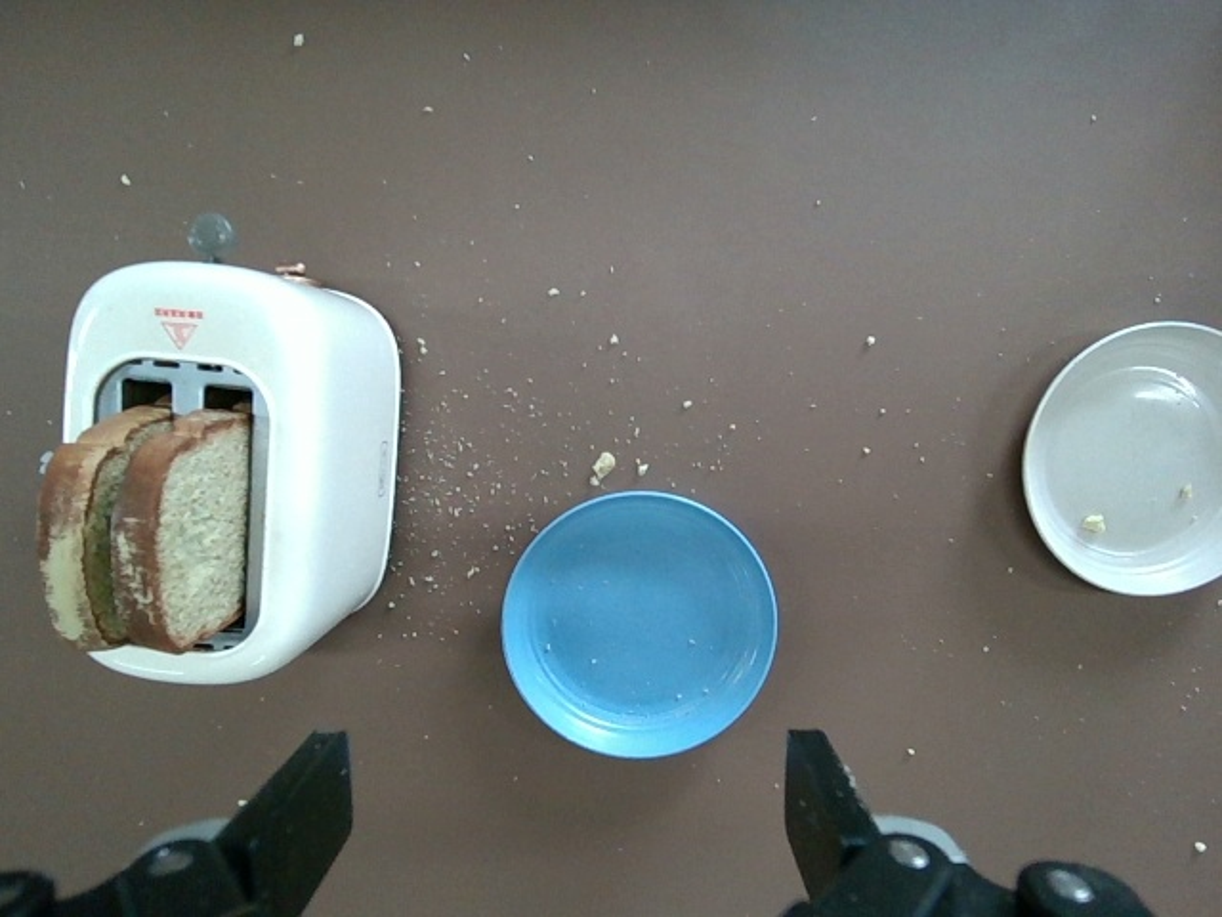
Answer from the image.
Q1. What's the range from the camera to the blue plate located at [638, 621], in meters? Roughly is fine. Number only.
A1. 0.55

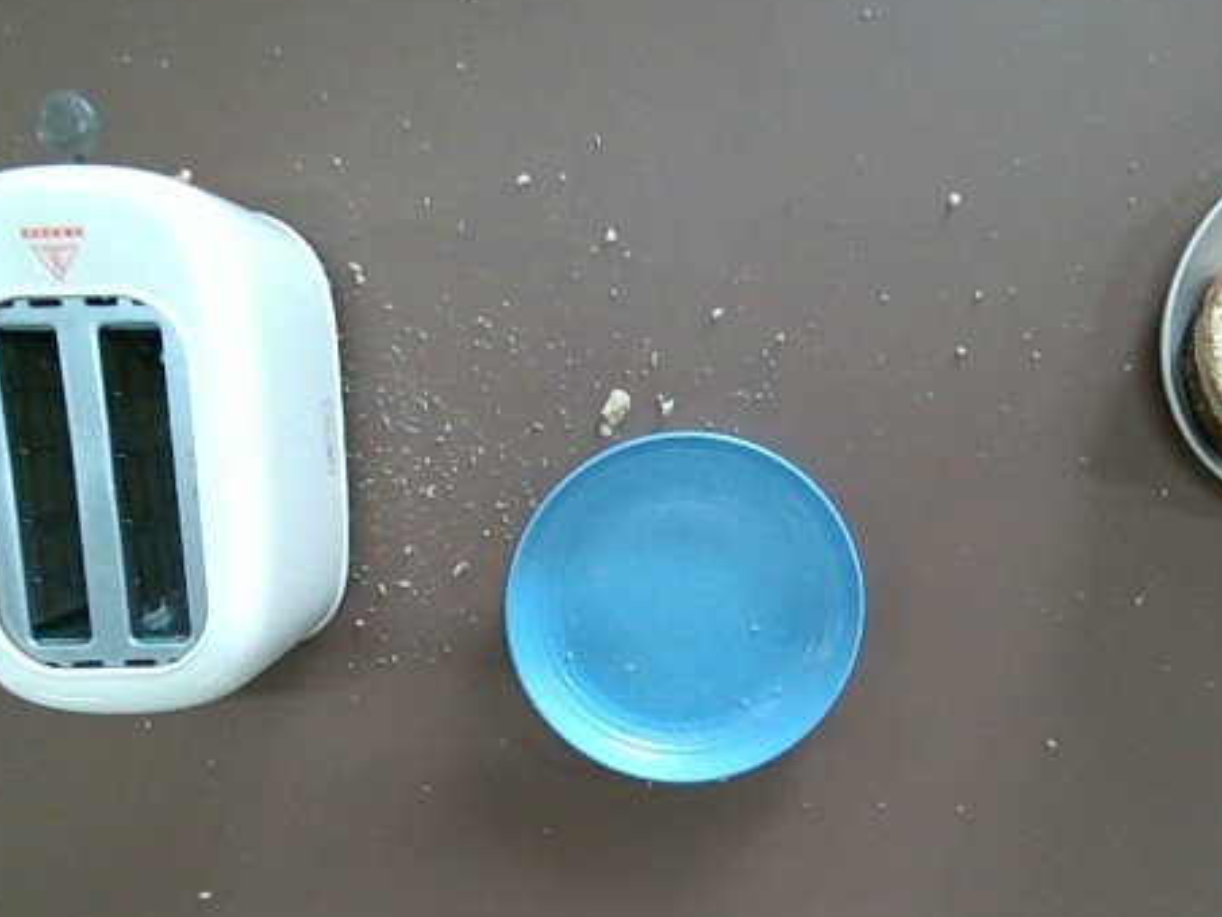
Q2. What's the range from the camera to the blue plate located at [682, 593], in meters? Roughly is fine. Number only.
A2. 0.59

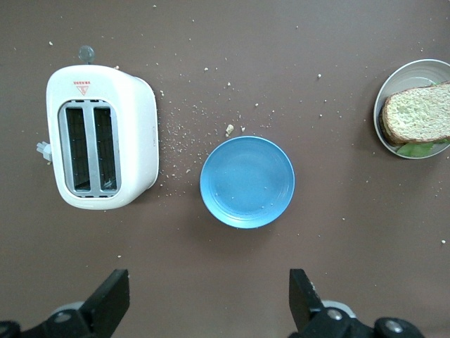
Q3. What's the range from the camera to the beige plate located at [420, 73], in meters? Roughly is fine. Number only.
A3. 0.55

